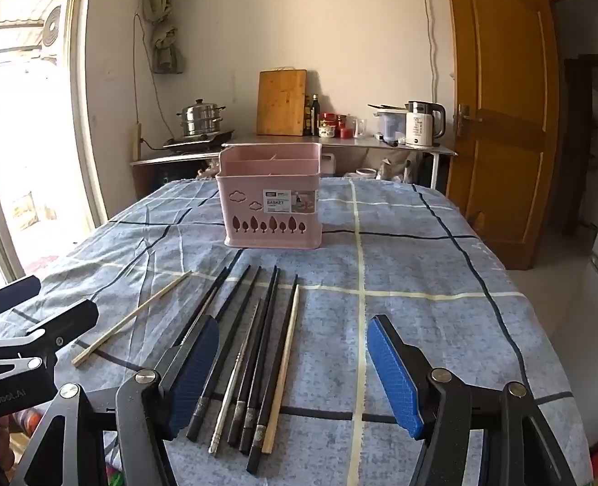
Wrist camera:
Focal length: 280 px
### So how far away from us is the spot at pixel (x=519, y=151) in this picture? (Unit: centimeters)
about 118.2 centimeters

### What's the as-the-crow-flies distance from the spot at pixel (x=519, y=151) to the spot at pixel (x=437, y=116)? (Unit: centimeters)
about 60.0 centimeters

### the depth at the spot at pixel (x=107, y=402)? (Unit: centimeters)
about 5.9 centimeters

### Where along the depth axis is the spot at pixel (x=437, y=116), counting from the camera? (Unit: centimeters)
about 116.3 centimeters

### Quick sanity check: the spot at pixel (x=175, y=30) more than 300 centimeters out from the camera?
no

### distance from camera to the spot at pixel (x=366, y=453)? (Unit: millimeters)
about 146 millimeters

